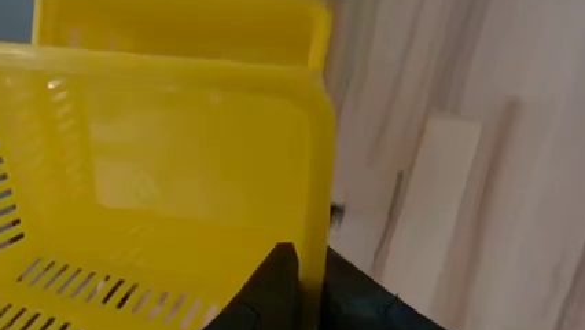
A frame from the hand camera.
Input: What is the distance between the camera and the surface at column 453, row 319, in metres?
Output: 0.374 m
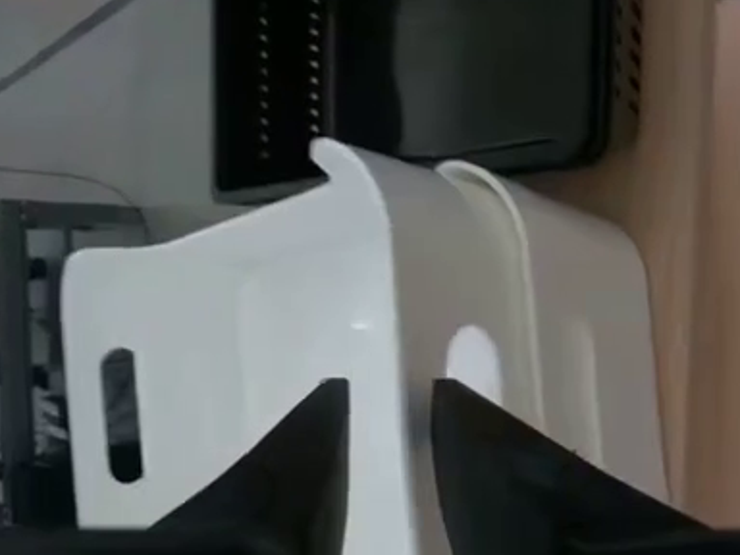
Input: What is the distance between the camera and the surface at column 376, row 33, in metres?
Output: 0.264 m
